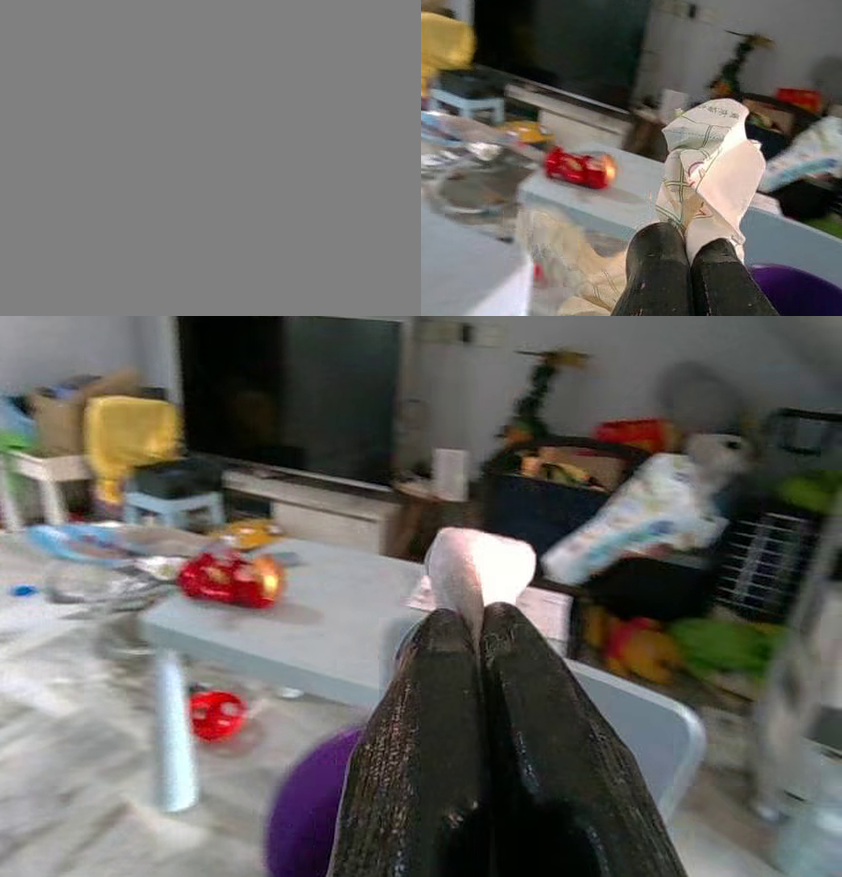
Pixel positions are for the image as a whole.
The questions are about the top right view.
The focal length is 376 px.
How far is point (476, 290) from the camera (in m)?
0.270
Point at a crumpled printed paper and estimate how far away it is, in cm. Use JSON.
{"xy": [711, 169], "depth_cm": 10.7}
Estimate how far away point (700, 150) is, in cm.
11.1
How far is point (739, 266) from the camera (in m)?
0.079
